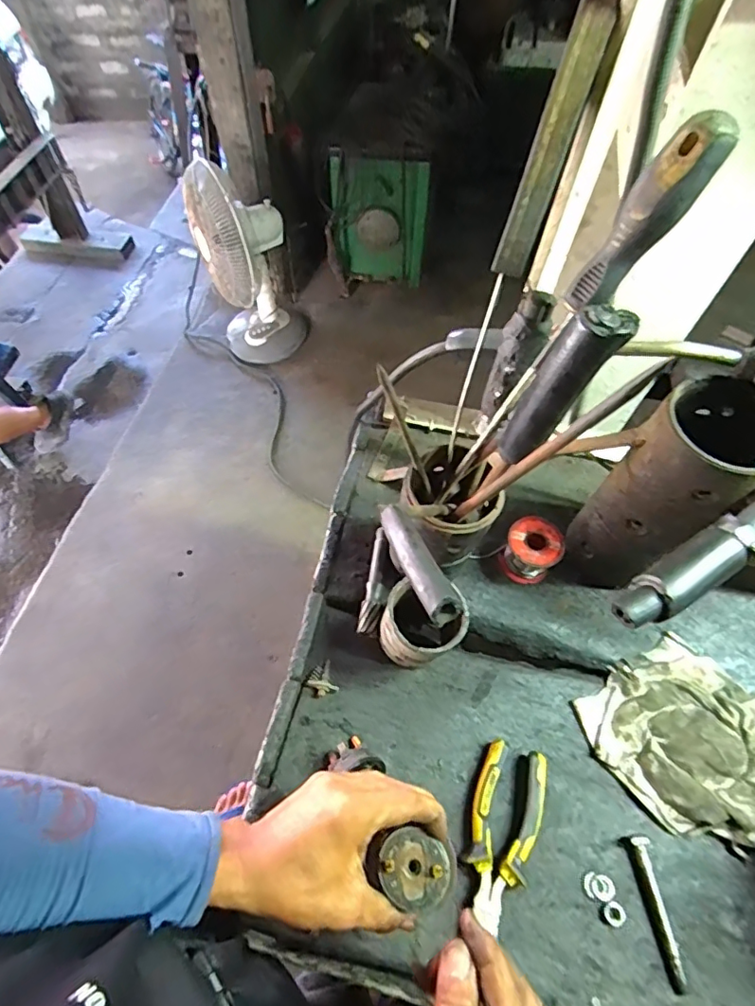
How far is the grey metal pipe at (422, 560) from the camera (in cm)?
29.9
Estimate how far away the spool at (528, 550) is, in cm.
55.2
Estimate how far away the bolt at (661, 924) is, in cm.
42.4
